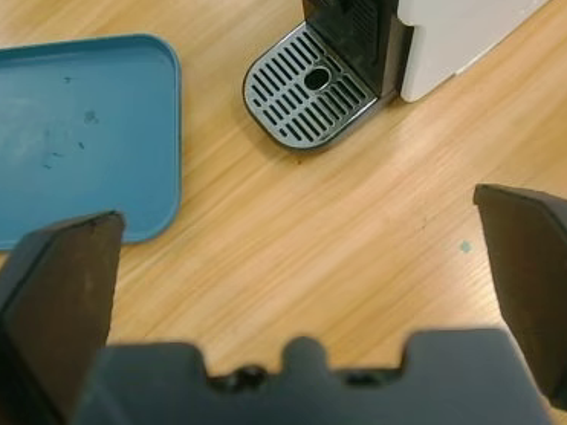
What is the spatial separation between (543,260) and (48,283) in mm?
95

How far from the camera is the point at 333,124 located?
0.32 meters

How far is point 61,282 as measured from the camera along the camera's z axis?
90 mm

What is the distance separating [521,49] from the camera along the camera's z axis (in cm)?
34.1

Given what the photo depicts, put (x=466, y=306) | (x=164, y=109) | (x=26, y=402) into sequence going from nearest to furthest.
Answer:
(x=26, y=402) → (x=466, y=306) → (x=164, y=109)

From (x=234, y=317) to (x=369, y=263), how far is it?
10.4 centimetres

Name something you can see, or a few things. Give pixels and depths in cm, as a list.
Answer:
- blue tray (40, 145): 37.8 cm

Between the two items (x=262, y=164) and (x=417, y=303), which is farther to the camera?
(x=262, y=164)

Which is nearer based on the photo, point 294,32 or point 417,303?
point 417,303

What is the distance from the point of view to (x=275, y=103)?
1.090 feet

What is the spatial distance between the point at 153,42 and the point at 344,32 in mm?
164

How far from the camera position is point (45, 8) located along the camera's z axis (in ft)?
1.35

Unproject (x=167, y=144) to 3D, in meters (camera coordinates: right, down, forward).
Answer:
(-0.090, -0.053, 0.362)

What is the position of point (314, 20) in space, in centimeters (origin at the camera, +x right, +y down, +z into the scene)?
(2.2, -13.4, 32.8)

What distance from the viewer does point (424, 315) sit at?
12.00 inches

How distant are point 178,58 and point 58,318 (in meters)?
0.32

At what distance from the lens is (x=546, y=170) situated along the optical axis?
0.32m

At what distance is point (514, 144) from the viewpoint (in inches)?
12.79
